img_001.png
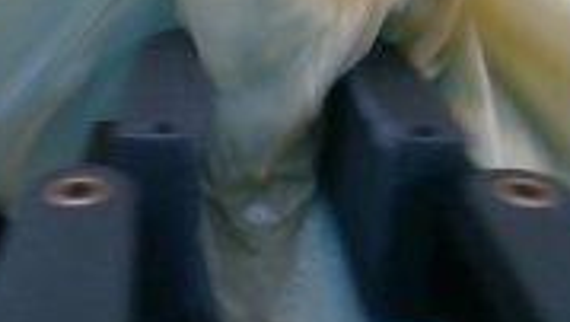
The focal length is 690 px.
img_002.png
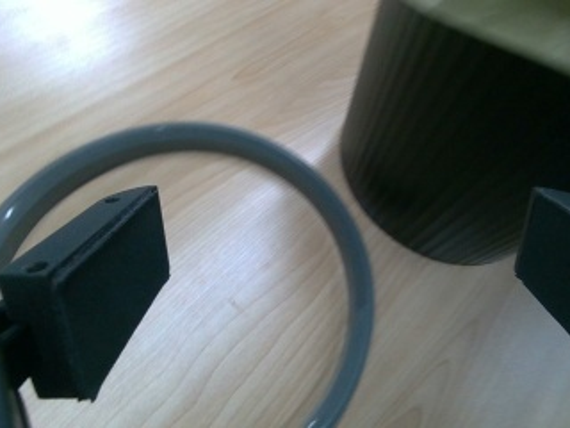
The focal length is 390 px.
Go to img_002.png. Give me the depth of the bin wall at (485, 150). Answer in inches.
7 inches
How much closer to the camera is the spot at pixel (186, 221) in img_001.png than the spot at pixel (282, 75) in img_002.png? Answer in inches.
11 inches
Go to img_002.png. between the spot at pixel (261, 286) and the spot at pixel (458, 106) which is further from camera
The spot at pixel (261, 286)
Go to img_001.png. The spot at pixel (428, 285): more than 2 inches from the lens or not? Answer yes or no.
Yes
